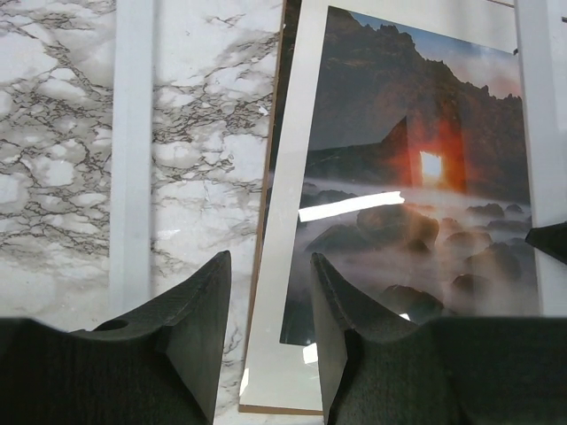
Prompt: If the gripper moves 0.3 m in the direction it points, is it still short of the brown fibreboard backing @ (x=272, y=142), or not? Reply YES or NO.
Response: NO

